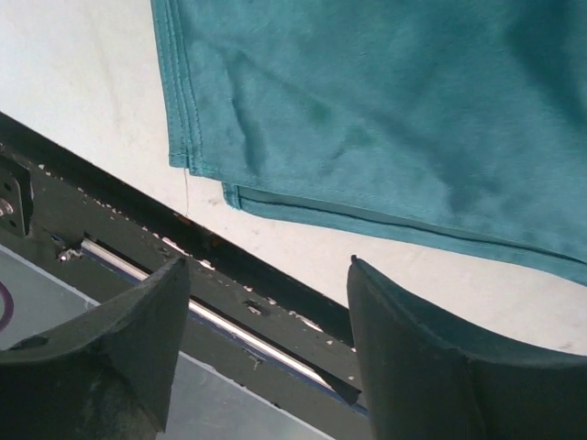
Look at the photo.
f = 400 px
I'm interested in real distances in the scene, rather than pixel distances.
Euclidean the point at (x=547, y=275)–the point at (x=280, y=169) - 13.1 cm
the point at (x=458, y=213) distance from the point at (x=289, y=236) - 8.6 cm
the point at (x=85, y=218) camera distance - 26.4 cm
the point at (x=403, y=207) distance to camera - 18.1 cm
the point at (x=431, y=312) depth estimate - 9.5 cm
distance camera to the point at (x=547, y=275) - 18.4 cm
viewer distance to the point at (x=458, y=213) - 17.5 cm
